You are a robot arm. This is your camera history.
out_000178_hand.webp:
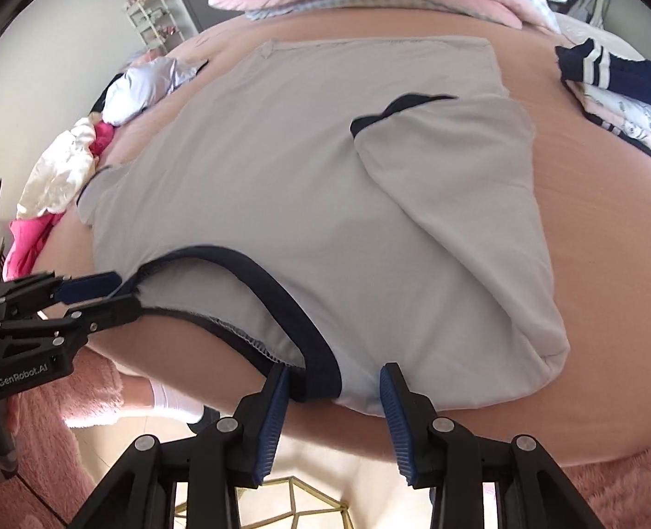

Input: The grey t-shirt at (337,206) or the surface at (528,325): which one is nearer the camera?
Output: the surface at (528,325)
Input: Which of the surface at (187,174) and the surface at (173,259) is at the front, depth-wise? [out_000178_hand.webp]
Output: the surface at (173,259)
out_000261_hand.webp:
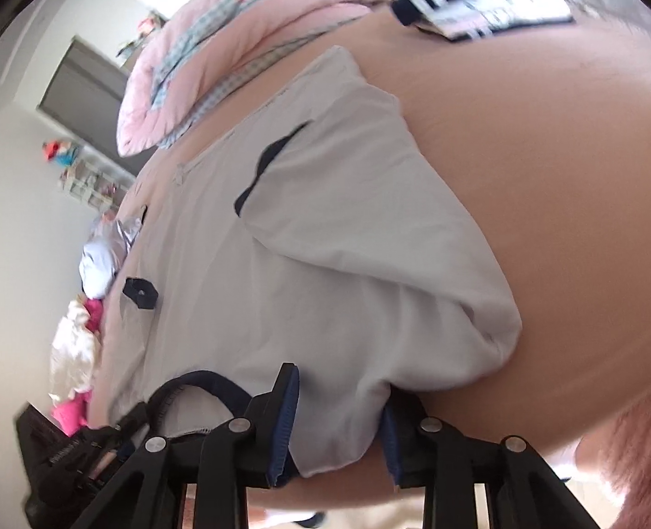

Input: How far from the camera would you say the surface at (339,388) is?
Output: ~10.6 centimetres
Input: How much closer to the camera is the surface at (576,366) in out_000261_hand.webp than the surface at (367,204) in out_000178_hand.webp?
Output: 9.0 centimetres
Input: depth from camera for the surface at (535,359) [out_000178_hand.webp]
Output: ~9.6 centimetres
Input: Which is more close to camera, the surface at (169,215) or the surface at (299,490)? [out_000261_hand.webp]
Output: the surface at (299,490)
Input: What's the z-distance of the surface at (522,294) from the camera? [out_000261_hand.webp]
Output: ~9.1 centimetres
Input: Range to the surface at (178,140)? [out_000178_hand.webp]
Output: ~26.1 centimetres
